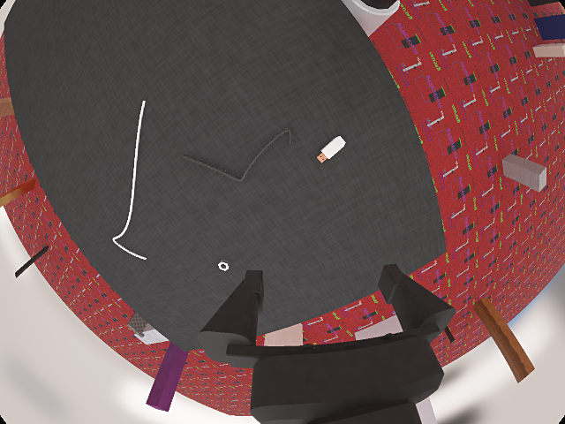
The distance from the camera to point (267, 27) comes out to 23.9 centimetres.
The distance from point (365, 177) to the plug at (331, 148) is 7.5 centimetres.
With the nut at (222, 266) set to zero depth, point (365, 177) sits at -7.9 centimetres.
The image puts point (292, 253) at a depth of 39.5 centimetres.
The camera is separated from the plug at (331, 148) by 30.8 centimetres.
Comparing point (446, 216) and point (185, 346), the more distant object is point (446, 216).
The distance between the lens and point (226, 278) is 42.9 centimetres.
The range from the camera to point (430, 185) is 33.0 centimetres.
